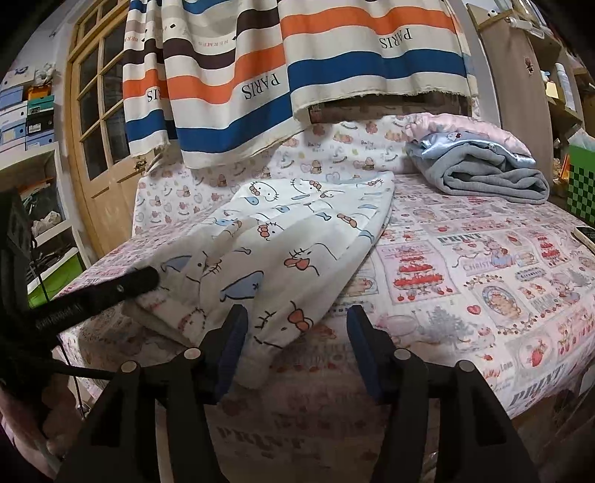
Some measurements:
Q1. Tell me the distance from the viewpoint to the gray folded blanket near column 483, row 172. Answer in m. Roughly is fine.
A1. 0.28 metres.

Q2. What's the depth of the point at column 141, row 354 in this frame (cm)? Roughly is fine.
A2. 12 centimetres.

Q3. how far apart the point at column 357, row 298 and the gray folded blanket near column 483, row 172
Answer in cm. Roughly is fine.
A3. 35 centimetres.

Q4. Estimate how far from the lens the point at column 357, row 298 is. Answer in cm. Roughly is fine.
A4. 15 centimetres.

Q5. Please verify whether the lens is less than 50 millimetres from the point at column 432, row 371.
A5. No.

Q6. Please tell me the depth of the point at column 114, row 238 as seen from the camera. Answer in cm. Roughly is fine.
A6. 96 centimetres.

